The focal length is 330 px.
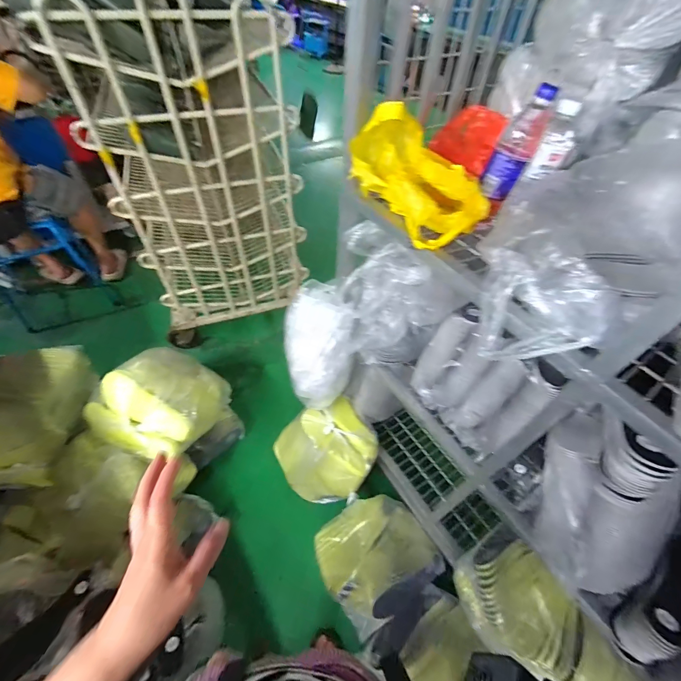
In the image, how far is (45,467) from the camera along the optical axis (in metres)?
0.948

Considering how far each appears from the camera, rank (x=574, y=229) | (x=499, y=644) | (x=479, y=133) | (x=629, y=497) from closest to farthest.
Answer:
1. (x=574, y=229)
2. (x=629, y=497)
3. (x=479, y=133)
4. (x=499, y=644)

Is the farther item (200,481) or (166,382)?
(200,481)

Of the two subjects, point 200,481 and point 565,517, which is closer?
point 565,517

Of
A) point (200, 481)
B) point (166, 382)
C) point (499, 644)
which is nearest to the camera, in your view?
point (499, 644)

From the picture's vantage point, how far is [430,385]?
776 mm

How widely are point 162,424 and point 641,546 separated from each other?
1.070 m

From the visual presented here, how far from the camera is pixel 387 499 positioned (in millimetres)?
1083

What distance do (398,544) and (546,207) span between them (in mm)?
963

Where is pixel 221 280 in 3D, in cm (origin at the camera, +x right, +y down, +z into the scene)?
(-49.5, -25.0, 138.4)

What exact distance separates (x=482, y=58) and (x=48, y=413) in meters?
1.336

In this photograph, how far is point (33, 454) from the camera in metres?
0.924

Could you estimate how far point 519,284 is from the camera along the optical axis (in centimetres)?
44.1

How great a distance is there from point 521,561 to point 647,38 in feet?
3.277

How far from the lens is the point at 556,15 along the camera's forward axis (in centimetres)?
50.9

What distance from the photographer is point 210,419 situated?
45.19 inches

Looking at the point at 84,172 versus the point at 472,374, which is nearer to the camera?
the point at 472,374

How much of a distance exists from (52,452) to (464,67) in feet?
4.564

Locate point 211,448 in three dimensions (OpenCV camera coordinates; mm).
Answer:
(-462, 388, 1195)

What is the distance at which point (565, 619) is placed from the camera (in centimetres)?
73.5

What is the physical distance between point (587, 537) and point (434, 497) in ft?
1.827

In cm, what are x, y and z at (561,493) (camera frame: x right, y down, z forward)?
(35.6, 24.6, 53.7)

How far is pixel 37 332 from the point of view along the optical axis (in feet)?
5.018
